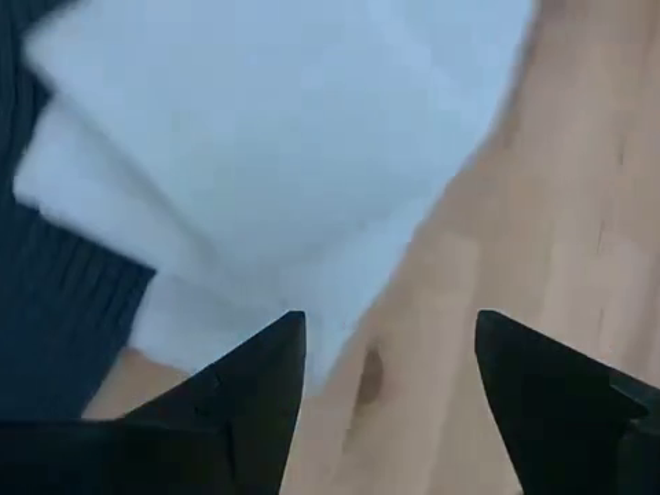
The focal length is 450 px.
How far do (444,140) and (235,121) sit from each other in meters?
0.09

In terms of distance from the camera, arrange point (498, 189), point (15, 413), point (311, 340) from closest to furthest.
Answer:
1. point (15, 413)
2. point (311, 340)
3. point (498, 189)

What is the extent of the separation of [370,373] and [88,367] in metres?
0.10

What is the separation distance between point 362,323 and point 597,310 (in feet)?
0.45

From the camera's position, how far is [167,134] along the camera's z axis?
146 mm

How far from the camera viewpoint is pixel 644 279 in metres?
0.24

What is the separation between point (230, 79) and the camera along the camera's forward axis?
0.15 meters

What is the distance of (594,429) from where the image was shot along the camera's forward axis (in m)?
0.06

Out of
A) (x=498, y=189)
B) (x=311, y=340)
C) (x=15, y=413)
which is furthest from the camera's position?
(x=498, y=189)

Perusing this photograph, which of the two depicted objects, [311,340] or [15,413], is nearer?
[15,413]

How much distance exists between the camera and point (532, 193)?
8.41 inches

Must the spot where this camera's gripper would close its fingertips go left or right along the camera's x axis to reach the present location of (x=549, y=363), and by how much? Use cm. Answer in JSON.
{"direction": "right", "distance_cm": 2.3}

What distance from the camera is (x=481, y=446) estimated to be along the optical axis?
7.78 inches

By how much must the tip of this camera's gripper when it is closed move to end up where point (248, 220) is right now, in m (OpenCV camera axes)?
(-0.043, -0.028, 0.049)

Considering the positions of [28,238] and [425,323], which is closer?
[28,238]

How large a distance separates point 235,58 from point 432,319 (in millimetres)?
128

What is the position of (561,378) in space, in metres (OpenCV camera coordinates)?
(0.037, 0.021, 0.069)

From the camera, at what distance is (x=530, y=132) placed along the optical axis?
0.21 m

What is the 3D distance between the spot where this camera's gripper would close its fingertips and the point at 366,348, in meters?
0.07

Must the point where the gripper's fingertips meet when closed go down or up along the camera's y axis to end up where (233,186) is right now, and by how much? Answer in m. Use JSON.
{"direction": "up", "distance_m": 0.040}

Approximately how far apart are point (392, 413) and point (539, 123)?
0.16 m

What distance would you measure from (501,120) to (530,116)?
0.062 ft

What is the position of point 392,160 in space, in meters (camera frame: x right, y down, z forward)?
(0.025, -0.035, 0.179)

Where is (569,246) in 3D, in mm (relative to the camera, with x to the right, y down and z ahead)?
(122, 0, 222)

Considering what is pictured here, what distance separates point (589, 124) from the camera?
0.753 ft

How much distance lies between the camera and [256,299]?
0.528 feet

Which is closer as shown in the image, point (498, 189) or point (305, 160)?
point (305, 160)
